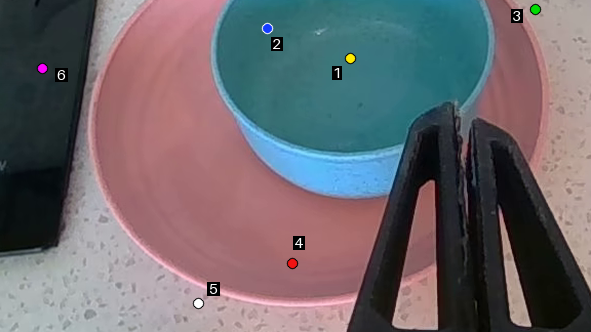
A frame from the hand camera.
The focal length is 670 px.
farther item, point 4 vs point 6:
point 6
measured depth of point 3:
33 cm
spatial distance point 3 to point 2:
14 cm
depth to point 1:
31 cm
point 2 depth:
30 cm
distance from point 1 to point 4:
10 cm
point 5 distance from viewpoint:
28 cm
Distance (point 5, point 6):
15 cm
